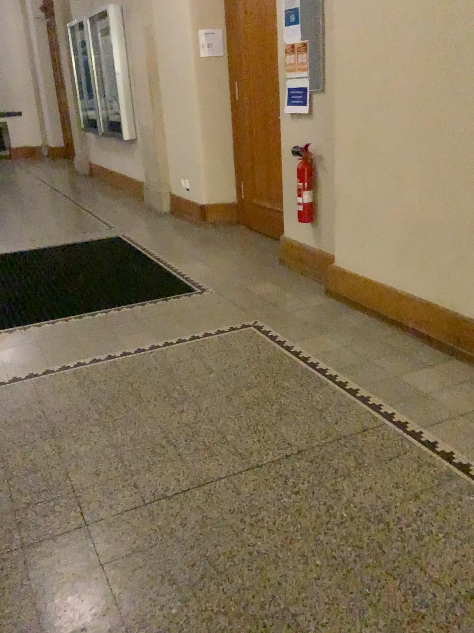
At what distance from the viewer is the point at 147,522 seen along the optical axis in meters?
2.02

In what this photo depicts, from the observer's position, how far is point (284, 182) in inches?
178

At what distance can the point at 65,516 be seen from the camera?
2.07 metres

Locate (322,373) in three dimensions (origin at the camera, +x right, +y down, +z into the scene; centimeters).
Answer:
(41, 27, 297)

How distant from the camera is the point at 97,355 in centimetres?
329

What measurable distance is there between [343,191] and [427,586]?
245 cm

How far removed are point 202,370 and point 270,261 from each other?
189 centimetres

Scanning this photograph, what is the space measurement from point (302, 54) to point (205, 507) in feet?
9.82

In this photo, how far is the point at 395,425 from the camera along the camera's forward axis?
97.4 inches

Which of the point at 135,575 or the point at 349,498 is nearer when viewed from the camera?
the point at 135,575

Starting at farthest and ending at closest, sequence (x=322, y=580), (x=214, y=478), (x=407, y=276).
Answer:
1. (x=407, y=276)
2. (x=214, y=478)
3. (x=322, y=580)

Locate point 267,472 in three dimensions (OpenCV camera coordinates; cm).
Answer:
(11, 56, 224)

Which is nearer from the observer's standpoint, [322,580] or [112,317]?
[322,580]

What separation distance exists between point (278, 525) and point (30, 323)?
2.42m

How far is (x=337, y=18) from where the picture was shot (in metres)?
3.35

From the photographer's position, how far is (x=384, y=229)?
3.38 meters

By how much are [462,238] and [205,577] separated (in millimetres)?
1914

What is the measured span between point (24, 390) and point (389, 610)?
198 cm

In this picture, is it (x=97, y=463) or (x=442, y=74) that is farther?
(x=442, y=74)

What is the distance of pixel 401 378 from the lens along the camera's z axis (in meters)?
2.85

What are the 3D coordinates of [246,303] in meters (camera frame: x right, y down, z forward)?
(0.06, -0.09, 3.97)

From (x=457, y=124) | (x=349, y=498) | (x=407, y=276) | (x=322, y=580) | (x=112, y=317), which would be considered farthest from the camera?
(x=112, y=317)

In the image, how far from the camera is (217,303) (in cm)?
399
